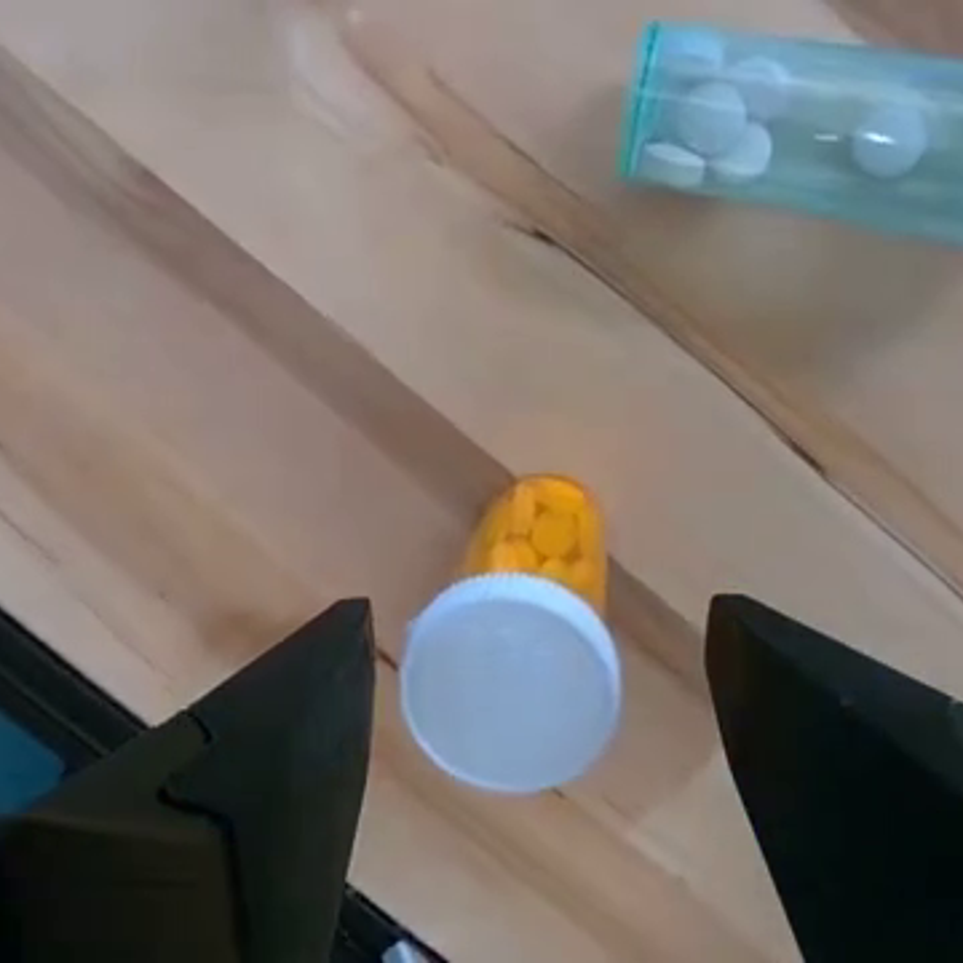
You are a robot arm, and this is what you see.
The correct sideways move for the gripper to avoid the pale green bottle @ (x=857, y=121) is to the left.
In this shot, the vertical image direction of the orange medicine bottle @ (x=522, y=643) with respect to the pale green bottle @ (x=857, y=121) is down.
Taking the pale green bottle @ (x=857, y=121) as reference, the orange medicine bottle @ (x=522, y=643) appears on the left side in the photo.
